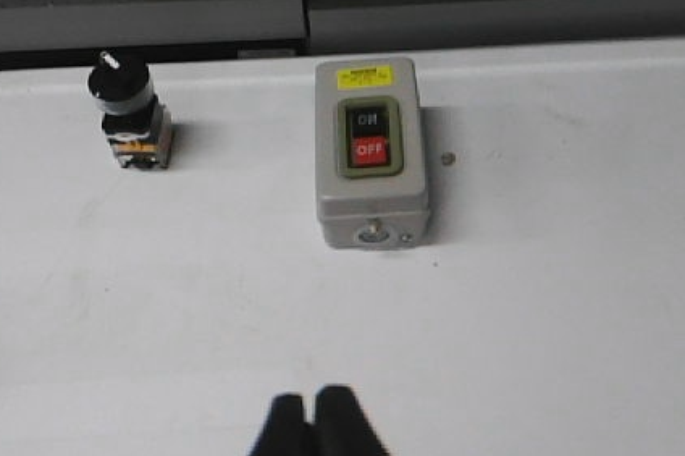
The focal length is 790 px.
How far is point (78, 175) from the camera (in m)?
0.487
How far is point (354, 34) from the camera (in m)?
0.520
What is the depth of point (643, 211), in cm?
43.9
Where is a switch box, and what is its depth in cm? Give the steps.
Position in the image: (370, 160)
Edges: (367, 61), (374, 247)
Span in pixels = sqrt((374 - 367)**2 + (247 - 61)**2) = 186 px
Physical span ~ 10.5 cm
Distance from the camera = focal length * physical span / span in pixels = 790 * 10.5 / 186 = 44.6 cm
